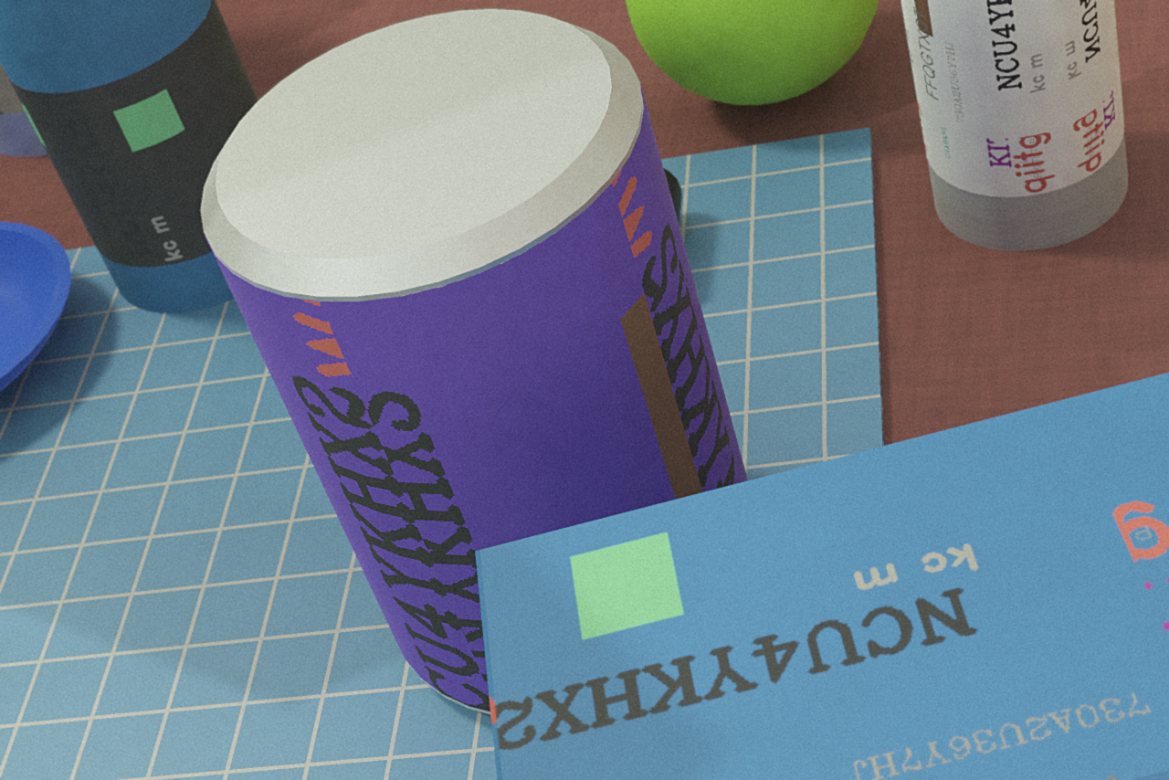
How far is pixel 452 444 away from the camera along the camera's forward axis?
31.5cm

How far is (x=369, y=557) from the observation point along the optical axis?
0.351 m

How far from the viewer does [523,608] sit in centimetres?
25.8

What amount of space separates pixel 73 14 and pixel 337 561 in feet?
0.443

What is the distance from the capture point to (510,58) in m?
0.327

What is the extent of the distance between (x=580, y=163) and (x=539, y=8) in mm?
269

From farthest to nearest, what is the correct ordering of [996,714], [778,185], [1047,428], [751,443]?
1. [778,185]
2. [751,443]
3. [1047,428]
4. [996,714]

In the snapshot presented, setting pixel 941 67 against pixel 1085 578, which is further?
pixel 941 67

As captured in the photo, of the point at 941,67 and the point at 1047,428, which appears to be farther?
the point at 941,67

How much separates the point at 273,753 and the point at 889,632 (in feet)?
0.562

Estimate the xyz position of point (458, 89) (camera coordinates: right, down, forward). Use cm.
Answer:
(-2.0, -4.9, 32.4)

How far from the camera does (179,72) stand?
452mm

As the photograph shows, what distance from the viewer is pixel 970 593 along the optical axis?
0.242 metres

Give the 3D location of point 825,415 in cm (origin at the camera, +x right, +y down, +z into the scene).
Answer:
(4.9, 0.5, 40.8)

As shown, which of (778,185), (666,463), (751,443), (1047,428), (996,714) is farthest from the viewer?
(778,185)

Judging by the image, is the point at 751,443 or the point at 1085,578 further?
the point at 751,443

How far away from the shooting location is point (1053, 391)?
40.0cm

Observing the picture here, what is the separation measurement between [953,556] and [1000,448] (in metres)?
0.019

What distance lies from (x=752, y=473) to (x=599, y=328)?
98 millimetres

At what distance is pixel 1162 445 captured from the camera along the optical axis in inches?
9.91

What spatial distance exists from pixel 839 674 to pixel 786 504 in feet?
0.098

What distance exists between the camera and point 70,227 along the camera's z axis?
1.757 feet

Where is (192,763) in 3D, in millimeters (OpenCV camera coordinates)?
(-75, 71, 380)
